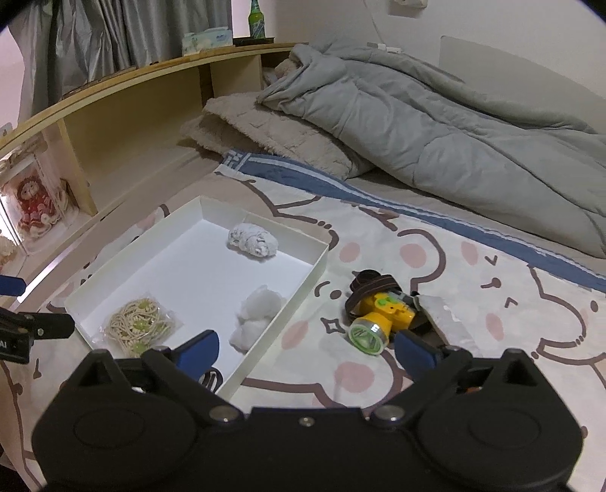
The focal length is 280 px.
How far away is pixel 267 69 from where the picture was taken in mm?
958

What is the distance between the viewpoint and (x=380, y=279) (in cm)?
35.0

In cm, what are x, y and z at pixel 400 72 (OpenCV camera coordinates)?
(26.7, -55.5, 65.4)

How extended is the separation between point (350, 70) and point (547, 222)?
629mm

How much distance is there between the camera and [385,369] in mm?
308

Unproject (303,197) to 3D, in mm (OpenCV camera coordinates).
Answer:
(-10, -131, 550)

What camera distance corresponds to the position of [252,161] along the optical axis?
616 millimetres

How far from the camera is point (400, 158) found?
1.867 feet

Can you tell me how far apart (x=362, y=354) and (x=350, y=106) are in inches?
20.33

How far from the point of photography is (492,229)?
1.626 feet

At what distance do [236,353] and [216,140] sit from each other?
1.932ft

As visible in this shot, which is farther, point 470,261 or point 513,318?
point 470,261

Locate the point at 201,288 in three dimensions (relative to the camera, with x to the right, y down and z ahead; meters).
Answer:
(-0.159, 0.036, 0.396)

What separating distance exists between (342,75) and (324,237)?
1.397ft

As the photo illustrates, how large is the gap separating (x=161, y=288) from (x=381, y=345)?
323 mm

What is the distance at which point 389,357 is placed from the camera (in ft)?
1.05

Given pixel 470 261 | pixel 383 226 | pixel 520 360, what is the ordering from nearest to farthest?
1. pixel 520 360
2. pixel 470 261
3. pixel 383 226

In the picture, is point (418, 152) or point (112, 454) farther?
point (418, 152)

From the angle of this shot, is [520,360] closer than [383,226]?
Yes

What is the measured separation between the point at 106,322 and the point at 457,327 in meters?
0.47

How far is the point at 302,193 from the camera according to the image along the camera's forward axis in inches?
21.98

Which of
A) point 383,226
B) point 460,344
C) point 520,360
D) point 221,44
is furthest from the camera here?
point 221,44

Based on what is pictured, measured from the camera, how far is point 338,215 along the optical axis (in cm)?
50.7
